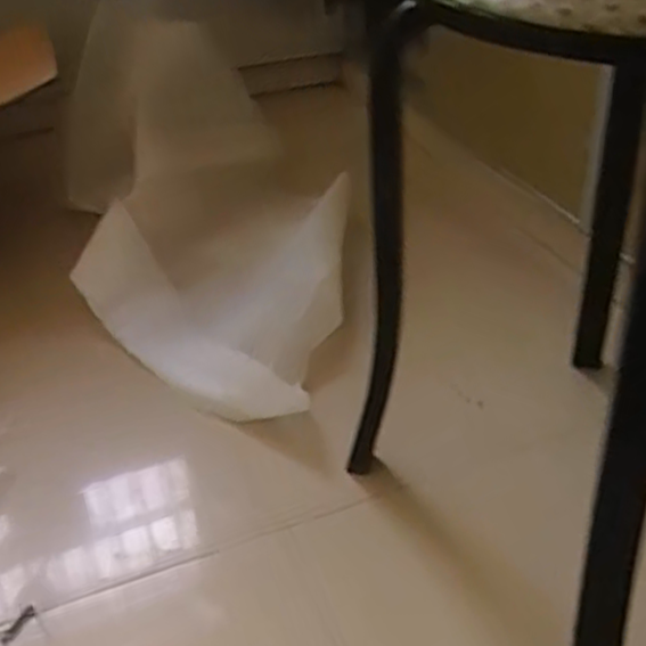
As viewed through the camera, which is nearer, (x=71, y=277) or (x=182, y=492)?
(x=182, y=492)

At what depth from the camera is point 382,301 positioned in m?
0.687

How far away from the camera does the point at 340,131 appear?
1241mm

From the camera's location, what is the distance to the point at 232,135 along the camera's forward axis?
122.1 centimetres

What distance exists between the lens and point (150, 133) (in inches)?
45.69

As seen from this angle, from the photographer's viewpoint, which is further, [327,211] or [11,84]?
[11,84]

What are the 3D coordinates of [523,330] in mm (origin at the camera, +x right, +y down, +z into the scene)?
(248, 10, 1031)

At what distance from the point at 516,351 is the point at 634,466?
562 mm

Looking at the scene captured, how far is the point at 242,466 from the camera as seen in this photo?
31.67 inches

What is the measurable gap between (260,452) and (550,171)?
3.415 ft

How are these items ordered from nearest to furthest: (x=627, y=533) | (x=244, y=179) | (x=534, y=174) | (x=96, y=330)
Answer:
(x=627, y=533) → (x=96, y=330) → (x=244, y=179) → (x=534, y=174)

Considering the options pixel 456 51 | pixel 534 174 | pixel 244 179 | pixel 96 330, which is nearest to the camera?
pixel 96 330

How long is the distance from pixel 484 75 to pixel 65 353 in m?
0.892

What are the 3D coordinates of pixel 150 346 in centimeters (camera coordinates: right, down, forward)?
(-18.2, 2.5, 90.2)

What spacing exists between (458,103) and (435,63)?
107 mm

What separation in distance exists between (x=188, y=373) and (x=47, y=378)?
167 millimetres

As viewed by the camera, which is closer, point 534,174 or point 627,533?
point 627,533

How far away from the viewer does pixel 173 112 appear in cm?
118.9

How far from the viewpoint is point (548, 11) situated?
1.258ft

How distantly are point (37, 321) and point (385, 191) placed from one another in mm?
522

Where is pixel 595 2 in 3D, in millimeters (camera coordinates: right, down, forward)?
(125, -147, 371)

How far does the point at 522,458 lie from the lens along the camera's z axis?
74.7 cm

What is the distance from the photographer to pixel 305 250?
102.0 cm
